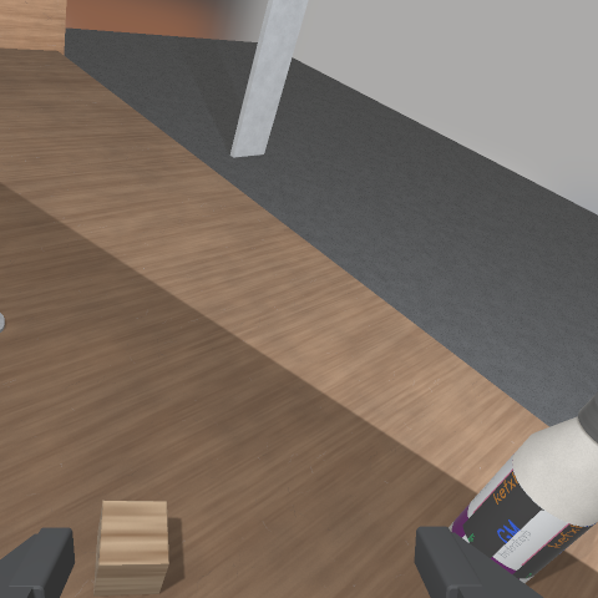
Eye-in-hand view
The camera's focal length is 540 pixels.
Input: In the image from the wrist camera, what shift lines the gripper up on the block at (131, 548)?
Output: Approximately 2.1in left and 2.9in down.
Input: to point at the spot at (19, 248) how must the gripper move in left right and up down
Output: I'd say 7.7in left and 1.7in up.
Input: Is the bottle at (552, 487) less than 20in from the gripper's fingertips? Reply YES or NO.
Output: YES
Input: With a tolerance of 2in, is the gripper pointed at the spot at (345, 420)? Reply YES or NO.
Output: NO
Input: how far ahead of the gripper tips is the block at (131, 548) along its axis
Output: About 3.9in along the axis.
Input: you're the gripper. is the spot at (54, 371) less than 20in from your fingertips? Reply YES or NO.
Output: YES
